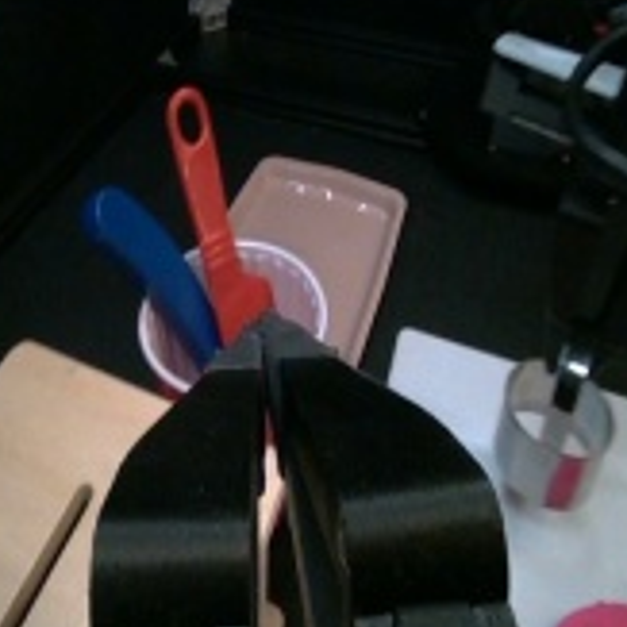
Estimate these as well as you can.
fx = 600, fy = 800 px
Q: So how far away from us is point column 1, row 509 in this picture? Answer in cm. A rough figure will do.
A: Its depth is about 24 centimetres.
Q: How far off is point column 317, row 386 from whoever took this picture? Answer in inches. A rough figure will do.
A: About 4 inches from the camera.
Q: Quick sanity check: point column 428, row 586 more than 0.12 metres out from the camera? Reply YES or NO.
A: NO.
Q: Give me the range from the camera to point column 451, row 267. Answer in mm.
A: About 518 millimetres.
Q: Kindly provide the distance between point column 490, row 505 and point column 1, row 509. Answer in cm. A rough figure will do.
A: That's roughly 22 centimetres.
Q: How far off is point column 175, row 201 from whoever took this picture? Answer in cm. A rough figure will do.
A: 57 centimetres.
